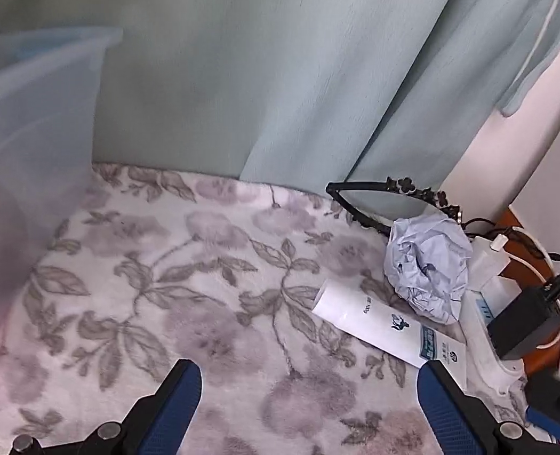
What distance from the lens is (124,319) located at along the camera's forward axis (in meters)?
0.207

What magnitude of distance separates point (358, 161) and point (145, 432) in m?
0.326

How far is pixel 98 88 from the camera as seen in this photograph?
0.863ft

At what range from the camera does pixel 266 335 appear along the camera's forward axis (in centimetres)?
22.8

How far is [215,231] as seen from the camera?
0.302 m

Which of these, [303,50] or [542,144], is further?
[542,144]

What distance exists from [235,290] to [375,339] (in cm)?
11.6

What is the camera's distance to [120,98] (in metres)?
0.277

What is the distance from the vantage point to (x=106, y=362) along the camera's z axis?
17.8 cm

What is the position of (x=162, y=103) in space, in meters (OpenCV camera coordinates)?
(-0.114, -0.123, 0.290)

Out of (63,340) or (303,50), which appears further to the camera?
(303,50)

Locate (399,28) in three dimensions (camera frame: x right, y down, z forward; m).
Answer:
(0.093, -0.169, 0.223)

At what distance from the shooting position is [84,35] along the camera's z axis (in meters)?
0.224

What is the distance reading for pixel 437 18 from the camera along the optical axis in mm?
211

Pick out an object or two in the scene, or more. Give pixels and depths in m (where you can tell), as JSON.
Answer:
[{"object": "crumpled paper ball", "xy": [426, 265]}, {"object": "floral cloth", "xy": [224, 337], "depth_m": 0.218}, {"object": "black beaded headband", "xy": [394, 196]}, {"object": "white tube", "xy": [381, 321], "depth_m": 0.234}, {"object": "black charger", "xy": [525, 321], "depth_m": 0.208}]

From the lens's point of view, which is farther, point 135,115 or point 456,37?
point 135,115

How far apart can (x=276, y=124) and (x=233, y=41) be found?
9.0 centimetres

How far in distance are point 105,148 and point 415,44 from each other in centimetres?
31.5
